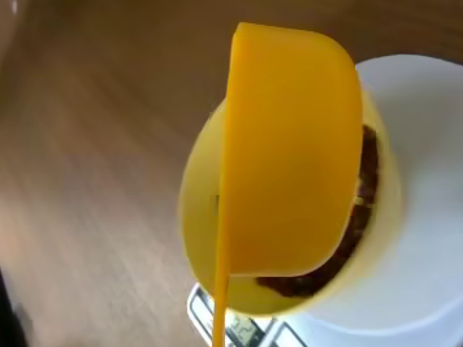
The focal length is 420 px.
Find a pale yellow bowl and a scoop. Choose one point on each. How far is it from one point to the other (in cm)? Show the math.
Pale yellow bowl: at (254, 300), depth ≈ 18.9 cm
Scoop: at (291, 112), depth ≈ 10.1 cm
Offset across the image ≈ 6.2 cm
Depth offset = 18.9 - 10.1 = 8.8 cm
Distance = √(offset across the image² + depth offset²) = √(6.2² + 8.8²) = 10.8 cm
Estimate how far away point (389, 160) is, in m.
0.19
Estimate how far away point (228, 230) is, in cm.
10.2
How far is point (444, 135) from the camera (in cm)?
19.0
